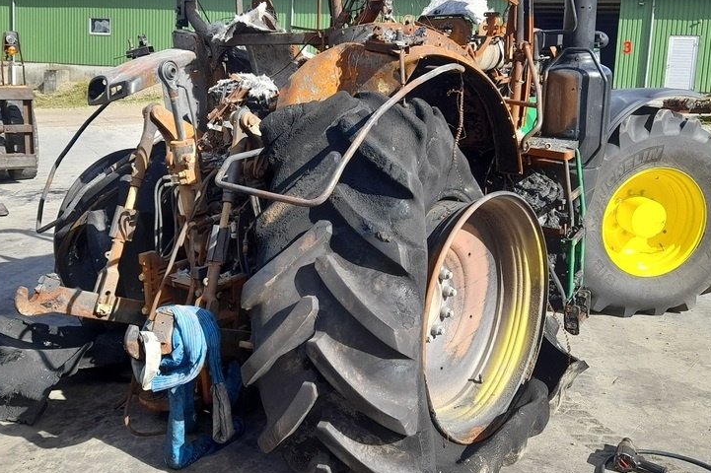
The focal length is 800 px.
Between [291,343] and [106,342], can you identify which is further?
[106,342]

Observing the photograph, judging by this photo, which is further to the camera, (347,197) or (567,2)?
(567,2)

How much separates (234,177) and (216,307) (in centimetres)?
48

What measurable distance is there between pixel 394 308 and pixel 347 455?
18.4 inches

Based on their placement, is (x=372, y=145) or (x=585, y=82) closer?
(x=372, y=145)

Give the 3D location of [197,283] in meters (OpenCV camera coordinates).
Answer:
(-0.58, 0.17, 2.99)

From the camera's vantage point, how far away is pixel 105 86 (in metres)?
2.91

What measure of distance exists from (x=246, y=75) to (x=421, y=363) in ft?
4.32

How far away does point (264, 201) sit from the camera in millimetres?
2779

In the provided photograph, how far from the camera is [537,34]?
15.5 feet

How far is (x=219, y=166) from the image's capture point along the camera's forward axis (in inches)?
121

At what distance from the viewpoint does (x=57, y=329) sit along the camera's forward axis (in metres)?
3.66

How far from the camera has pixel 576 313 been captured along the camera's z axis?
427 centimetres

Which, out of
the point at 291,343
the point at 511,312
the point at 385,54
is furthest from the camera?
the point at 511,312

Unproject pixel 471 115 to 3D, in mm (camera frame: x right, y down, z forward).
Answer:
(570, -592, 3909)

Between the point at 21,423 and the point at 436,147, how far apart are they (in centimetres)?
206

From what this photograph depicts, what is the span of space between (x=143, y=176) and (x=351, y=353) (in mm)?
1290

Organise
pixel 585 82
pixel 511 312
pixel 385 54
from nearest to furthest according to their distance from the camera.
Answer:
pixel 385 54
pixel 511 312
pixel 585 82

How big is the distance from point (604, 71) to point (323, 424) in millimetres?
3073

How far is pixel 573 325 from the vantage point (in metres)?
4.25

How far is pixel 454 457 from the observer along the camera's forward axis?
2.90m

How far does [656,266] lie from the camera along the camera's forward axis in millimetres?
5214

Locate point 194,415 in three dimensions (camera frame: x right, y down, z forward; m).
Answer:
(-0.61, 0.68, 3.10)
